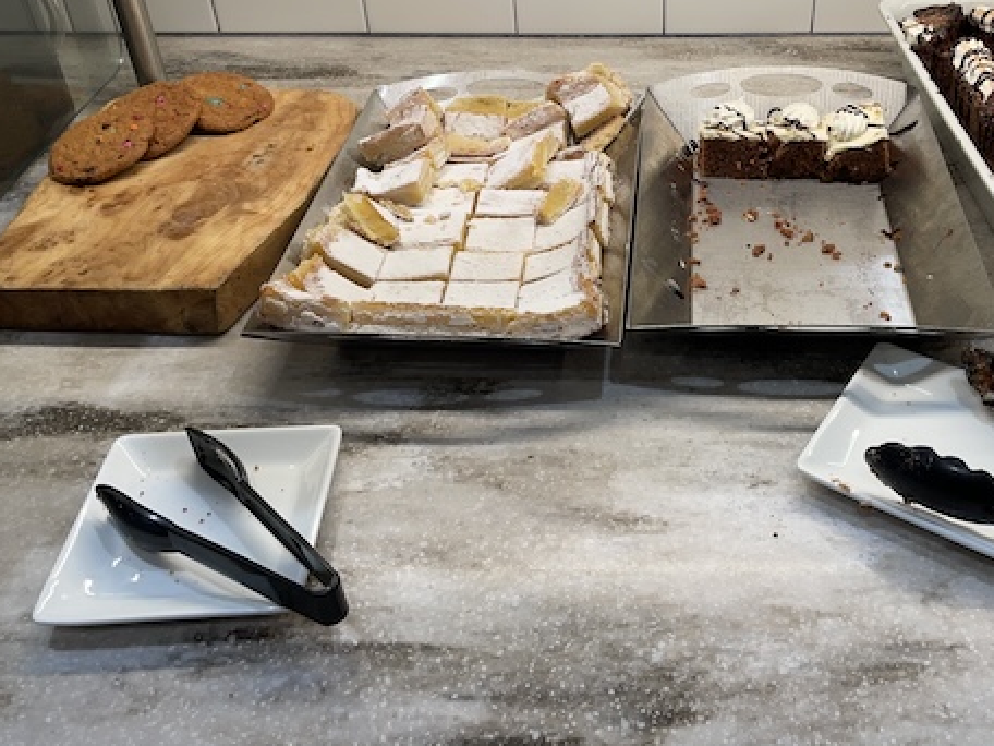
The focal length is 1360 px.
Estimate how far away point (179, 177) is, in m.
1.071
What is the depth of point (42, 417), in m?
0.883
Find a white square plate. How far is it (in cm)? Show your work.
Pixel: (199, 509)
Endpoints: (33, 609), (341, 443)
Size in pixels = √((341 - 33)² + (609 - 443)²) = 350 px
Actual size ≈ 20.3 cm
Depth = focal length × actual size / size in pixels = 1360 × 20.3 / 350 = 78.9 cm
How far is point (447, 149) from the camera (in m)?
1.067
